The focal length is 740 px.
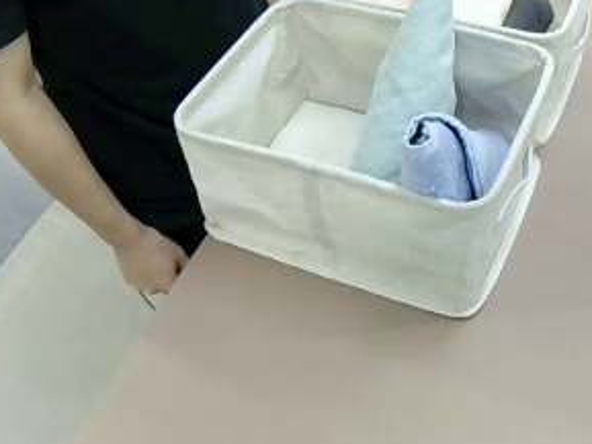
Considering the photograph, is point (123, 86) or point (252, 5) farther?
point (252, 5)

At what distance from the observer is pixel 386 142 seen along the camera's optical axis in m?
0.663

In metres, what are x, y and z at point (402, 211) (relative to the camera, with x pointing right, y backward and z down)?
(0.079, -0.548, -0.008)

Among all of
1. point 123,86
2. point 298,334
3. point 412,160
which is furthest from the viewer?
point 123,86

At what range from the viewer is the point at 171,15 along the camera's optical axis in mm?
786

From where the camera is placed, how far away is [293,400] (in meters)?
0.592

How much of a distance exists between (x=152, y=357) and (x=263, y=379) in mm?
103

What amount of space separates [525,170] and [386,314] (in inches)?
7.13

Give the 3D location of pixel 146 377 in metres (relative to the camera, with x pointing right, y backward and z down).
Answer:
(-0.130, -0.621, 0.132)

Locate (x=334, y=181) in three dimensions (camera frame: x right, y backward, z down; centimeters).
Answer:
(2.9, -56.3, -3.1)

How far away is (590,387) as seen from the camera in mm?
565

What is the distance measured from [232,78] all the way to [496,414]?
0.379 m

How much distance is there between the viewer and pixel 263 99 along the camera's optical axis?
0.742 m

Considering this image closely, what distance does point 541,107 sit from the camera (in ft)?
2.043

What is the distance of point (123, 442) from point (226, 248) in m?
0.210

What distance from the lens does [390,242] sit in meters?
0.583

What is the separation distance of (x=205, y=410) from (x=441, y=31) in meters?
0.367

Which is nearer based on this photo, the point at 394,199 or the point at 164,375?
the point at 394,199

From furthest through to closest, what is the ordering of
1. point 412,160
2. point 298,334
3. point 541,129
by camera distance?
1. point 541,129
2. point 298,334
3. point 412,160

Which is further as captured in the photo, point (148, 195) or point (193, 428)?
point (148, 195)

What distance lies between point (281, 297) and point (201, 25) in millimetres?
344

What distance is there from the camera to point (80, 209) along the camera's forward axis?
86.7cm

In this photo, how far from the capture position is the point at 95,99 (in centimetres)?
81.1
